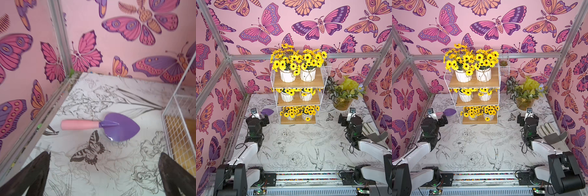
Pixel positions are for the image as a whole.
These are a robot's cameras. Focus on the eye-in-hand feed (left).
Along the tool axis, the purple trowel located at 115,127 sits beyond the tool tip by 15 centimeters.
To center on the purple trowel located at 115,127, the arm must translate right.
